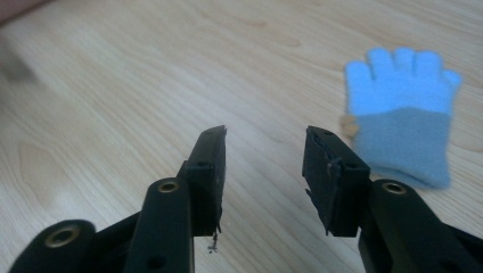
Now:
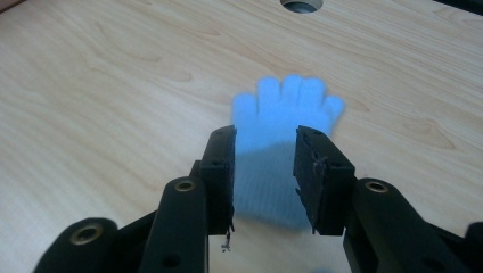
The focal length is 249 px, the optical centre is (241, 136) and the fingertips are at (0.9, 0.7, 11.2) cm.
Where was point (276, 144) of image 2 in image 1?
[401, 109]
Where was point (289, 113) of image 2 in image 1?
[408, 83]
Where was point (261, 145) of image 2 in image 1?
[385, 109]
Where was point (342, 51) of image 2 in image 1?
[449, 29]
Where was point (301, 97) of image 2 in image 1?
[417, 68]
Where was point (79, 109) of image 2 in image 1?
[194, 64]
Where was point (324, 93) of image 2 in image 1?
[440, 67]
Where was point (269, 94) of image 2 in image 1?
[383, 65]
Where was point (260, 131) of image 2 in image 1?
[380, 97]
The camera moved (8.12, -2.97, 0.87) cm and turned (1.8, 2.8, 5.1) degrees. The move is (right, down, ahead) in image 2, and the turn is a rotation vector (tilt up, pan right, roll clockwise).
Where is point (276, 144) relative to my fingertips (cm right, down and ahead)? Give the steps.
In image 1: (401, 109)
Lens distortion: small
Without the rotation = (401, 109) rotated by (-1.8, -2.8, -5.1) degrees = (381, 104)
Disparity in x = 381 - 276 = 105 px
Pixels from centre = 381 - 241 = 140 px
Depth = (focal length * move right - pixels from centre * move ahead) / disparity = (249 * 8.12 - 140 * 0.87) / 105 = (2021.88 - 121.8) / 105 = 1900.08 / 105 = 18.1 cm
Right of the camera = (x - centre x) * depth / focal length = (276 - 241) * 18.1 / 249 = 2.5 cm
Down from the camera = (y - centre y) * depth / focal length = (144 - 136) * 18.1 / 249 = 0.6 cm
Offset = (right, down, depth) - fingertips = (2.5, 0.6, 18.1) - (0.9, 0.7, 11.2) = (1.6, -0.1, 6.9) cm
Between the fingers? no
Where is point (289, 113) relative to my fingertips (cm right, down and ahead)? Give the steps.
In image 1: (408, 83)
Lens distortion: small
Without the rotation = (408, 83) rotated by (-1.8, -2.8, -5.1) degrees = (385, 79)
Disparity in x = 385 - 289 = 96 px
Pixels from centre = 385 - 241 = 144 px
Depth = (focal length * move right - pixels from centre * move ahead) / disparity = (249 * 8.12 - 144 * 0.87) / 96 = (2021.88 - 125.28) / 96 = 1896.6 / 96 = 19.8 cm
Right of the camera = (x - centre x) * depth / focal length = (289 - 241) * 19.8 / 249 = 3.8 cm
Down from the camera = (y - centre y) * depth / focal length = (113 - 136) * 19.8 / 249 = -1.8 cm
Offset = (right, down, depth) - fingertips = (3.8, -1.8, 19.8) - (0.9, 0.7, 11.2) = (2.9, -2.5, 8.6) cm
Between the fingers? no
